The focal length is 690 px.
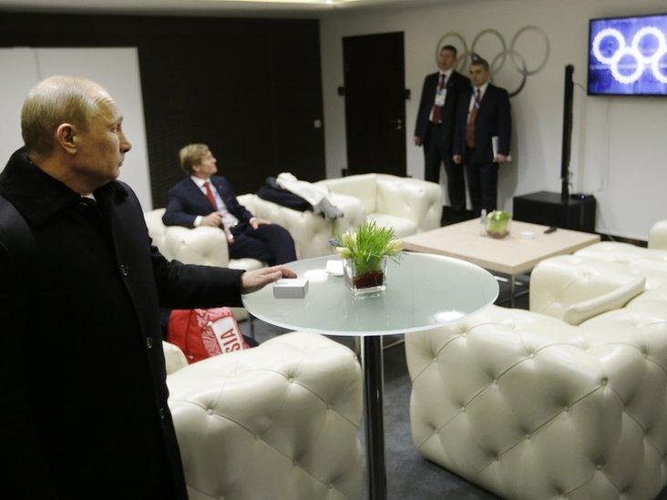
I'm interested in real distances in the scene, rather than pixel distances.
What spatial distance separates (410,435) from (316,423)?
96 centimetres

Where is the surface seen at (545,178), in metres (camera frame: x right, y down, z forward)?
(1.91, -0.64, 6.24)

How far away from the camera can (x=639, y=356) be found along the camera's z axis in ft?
6.63

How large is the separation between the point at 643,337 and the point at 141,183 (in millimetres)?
5131

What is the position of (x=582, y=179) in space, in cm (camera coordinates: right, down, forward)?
(216, -61, 597)

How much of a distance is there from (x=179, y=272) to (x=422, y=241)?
8.16 feet

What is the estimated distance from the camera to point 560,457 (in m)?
2.06

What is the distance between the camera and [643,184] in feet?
18.3

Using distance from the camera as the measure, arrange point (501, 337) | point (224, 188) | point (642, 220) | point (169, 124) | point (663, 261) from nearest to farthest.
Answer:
point (501, 337) < point (663, 261) < point (224, 188) < point (642, 220) < point (169, 124)

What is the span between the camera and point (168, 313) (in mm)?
2652

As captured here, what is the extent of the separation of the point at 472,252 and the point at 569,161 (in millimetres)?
2716

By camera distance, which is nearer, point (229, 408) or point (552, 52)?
point (229, 408)

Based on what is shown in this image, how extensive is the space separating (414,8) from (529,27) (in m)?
1.40

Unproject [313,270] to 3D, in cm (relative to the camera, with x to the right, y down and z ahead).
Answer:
(-6, 7, 220)

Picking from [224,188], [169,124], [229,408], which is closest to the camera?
[229,408]

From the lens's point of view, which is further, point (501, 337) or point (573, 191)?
point (573, 191)

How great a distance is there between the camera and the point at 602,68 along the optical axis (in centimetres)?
552

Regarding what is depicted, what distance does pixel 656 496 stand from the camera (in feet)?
7.51

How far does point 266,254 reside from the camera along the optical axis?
4.17 meters

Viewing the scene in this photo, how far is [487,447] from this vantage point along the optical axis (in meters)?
2.30

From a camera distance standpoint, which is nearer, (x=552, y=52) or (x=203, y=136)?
(x=552, y=52)

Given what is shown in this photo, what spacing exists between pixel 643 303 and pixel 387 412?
3.96 ft

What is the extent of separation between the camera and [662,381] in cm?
210
